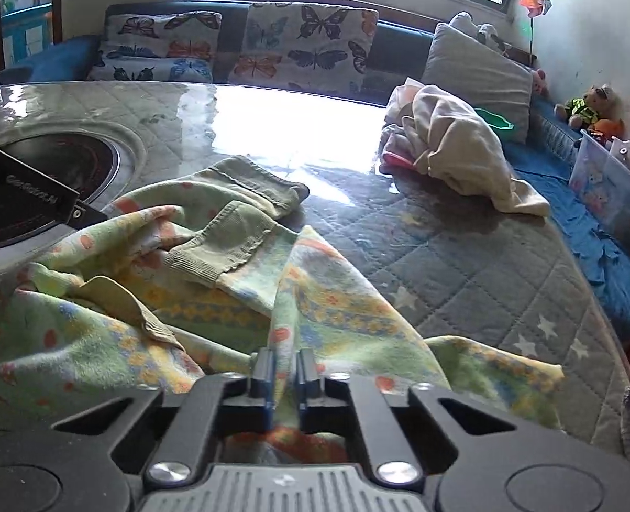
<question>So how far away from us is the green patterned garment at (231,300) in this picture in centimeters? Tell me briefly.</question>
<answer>Close to 19.5 centimetres.</answer>
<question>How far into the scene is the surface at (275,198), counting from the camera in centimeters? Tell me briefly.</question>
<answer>Roughly 32.4 centimetres.</answer>
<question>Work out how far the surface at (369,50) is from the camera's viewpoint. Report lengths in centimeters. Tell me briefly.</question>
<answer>170.5 centimetres from the camera.</answer>
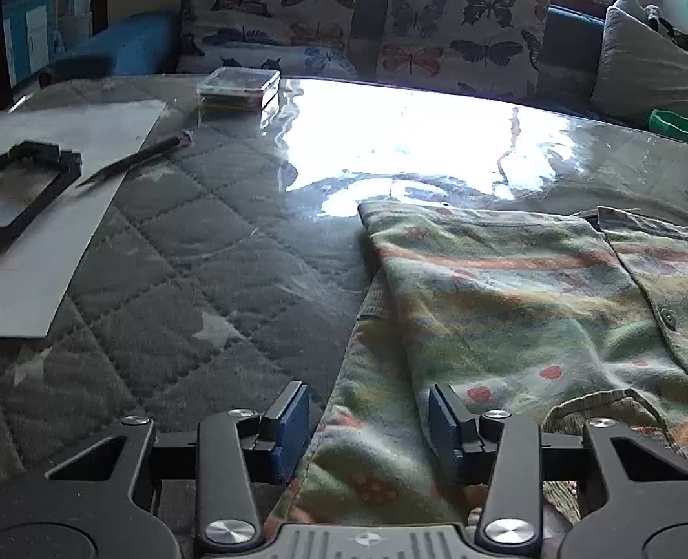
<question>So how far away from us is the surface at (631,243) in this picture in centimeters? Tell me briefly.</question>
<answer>Close to 27.7 centimetres.</answer>
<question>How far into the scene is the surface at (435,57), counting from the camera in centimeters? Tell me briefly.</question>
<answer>Roughly 155.8 centimetres.</answer>
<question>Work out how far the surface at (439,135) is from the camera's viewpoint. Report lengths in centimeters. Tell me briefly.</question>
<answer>38.5 centimetres from the camera.</answer>
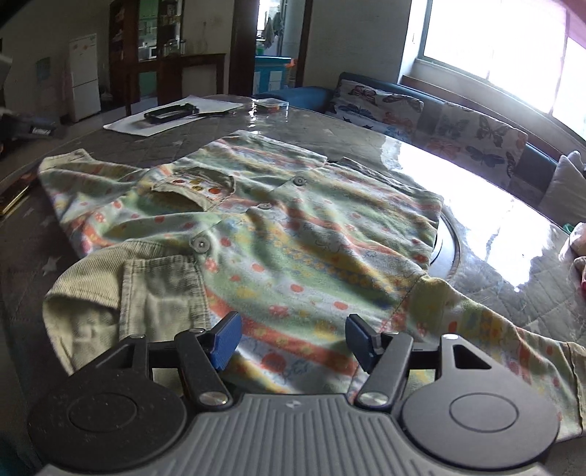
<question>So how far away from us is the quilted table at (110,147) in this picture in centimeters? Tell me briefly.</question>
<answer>Close to 37.6 centimetres.</answer>
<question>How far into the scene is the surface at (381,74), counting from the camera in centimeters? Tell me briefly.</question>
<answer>Roughly 161.7 centimetres.</answer>
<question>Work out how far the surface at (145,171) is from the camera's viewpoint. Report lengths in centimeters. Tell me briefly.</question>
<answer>27.4 centimetres from the camera.</answer>
